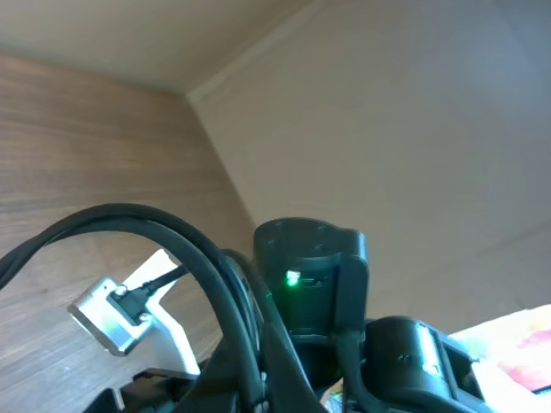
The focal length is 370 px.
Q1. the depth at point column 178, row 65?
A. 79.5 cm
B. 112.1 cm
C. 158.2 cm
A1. A

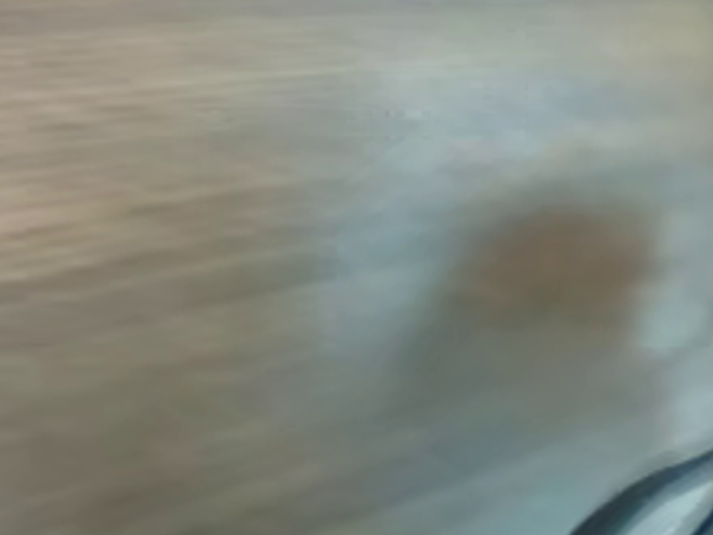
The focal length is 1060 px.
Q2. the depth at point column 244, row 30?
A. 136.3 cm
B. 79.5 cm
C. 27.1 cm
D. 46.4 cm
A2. C

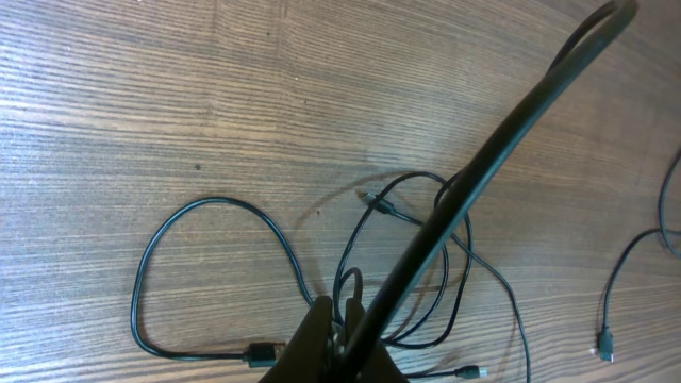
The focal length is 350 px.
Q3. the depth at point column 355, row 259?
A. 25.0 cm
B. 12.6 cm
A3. A

